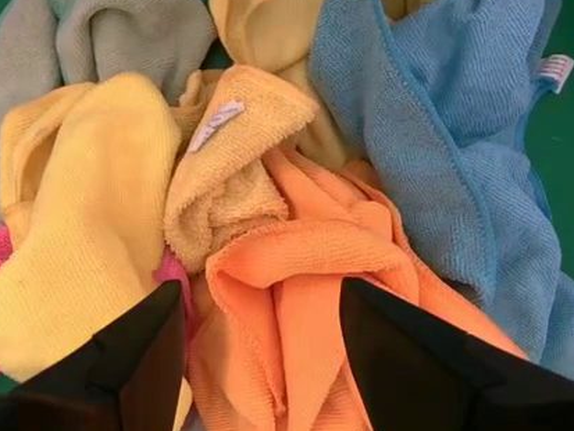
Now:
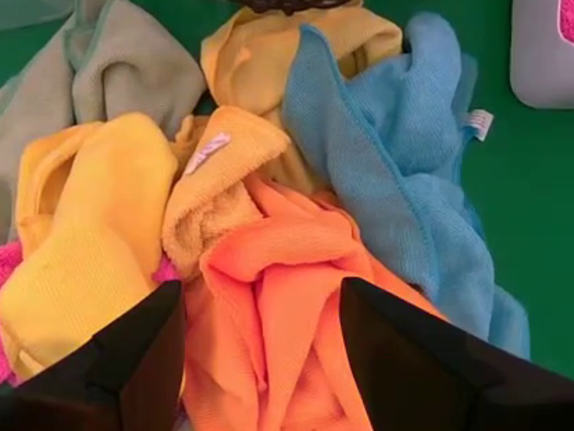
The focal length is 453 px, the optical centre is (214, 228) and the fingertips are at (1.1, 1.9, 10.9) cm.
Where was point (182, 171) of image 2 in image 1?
[186, 148]
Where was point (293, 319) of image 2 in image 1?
[318, 337]
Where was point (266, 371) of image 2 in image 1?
[285, 393]
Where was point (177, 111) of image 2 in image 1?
[181, 66]
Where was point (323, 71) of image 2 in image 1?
[363, 15]
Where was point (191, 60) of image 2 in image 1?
[197, 1]
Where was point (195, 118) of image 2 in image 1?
[203, 74]
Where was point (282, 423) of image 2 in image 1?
out of view
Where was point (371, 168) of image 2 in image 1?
[419, 140]
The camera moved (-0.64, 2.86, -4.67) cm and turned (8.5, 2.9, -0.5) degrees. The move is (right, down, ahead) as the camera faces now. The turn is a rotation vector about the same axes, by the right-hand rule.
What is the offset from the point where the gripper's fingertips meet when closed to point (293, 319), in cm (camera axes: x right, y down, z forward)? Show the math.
Match in image 1: (318, 337)
Lens distortion: small
With the camera's turn undone = (318, 337) rotated by (-8.5, -2.9, 0.5) degrees = (297, 411)
Parallax in y = 411 − 319 = 92 px
Pixels from centre = 411 − 228 = 183 px
Depth = (focal length × move down − pixels from centre × move ahead) / parallax = (453 × 2.86 − 183 × (-4.67)) / 92 = (1295.58 − (-854.61)) / 92 = 2150.19 / 92 = 23.4 cm
Right of the camera = (x − centre x) × depth / focal length = (293 − 214) × 23.4 / 453 = 4.1 cm
Down from the camera = (y − centre y) × depth / focal length = (319 − 228) × 23.4 / 453 = 4.7 cm
Offset = (right, down, depth) − fingertips = (4.1, 4.7, 23.4) − (1.1, 1.9, 10.9) = (3.0, 2.8, 12.5) cm
Would closing now pinch that exact spot? no
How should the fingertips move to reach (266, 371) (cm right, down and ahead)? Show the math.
Match in image 1: (285, 393)
Lens distortion: small
With the camera's turn undone = (285, 393) rotated by (-8.5, -2.9, 0.5) degrees = (264, 473)
Parallax in y = 473 − 371 = 102 px
Pixels from centre = 473 − 228 = 245 px
Depth = (focal length × move down − pixels from centre × move ahead) / parallax = (453 × 2.86 − 245 × (-4.67)) / 102 = (1295.58 − (-1144.15)) / 102 = 2439.73 / 102 = 23.9 cm
Right of the camera = (x − centre x) × depth / focal length = (266 − 214) × 23.9 / 453 = 2.7 cm
Down from the camera = (y − centre y) × depth / focal length = (371 − 228) × 23.9 / 453 = 7.5 cm
Offset = (right, down, depth) − fingertips = (2.7, 7.5, 23.9) − (1.1, 1.9, 10.9) = (1.6, 5.6, 13.0) cm
Would closing now pinch that exact spot? no
